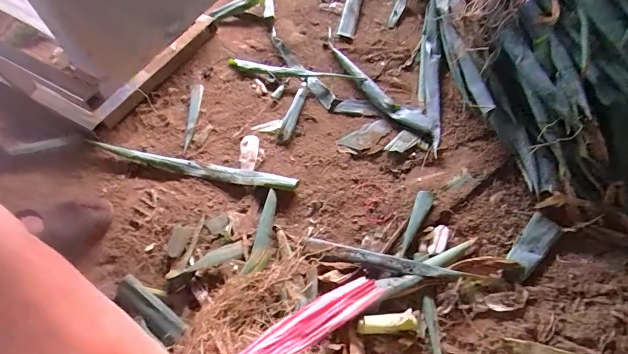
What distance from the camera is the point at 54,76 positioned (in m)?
0.382

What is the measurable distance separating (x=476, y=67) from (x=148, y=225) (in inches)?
20.00

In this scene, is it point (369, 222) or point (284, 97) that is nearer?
point (369, 222)

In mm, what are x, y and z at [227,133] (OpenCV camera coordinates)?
(-137, -68, 580)

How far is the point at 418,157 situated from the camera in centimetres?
53.0

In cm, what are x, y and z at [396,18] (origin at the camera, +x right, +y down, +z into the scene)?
(15.7, -30.1, 69.9)

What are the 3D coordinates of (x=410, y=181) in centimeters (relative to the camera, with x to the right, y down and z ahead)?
(13.3, 0.7, 50.9)

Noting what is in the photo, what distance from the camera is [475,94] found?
516 mm

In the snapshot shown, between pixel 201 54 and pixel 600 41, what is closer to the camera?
pixel 600 41

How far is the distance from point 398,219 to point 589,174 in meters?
0.236

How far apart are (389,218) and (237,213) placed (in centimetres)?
20.3

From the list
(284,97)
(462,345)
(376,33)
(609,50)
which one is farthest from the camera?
(376,33)

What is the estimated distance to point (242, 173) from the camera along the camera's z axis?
1.735 ft

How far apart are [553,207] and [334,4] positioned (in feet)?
1.712

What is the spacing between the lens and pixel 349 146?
1.814 feet

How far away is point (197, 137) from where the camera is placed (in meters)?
0.573

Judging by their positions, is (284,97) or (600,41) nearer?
(600,41)

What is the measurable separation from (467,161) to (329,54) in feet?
1.004

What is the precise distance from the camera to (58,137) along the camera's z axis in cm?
56.5

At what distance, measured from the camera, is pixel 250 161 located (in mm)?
543

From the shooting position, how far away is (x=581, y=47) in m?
0.459

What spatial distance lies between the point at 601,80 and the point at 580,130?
0.063m

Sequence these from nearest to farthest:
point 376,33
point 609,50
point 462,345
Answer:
1. point 462,345
2. point 609,50
3. point 376,33
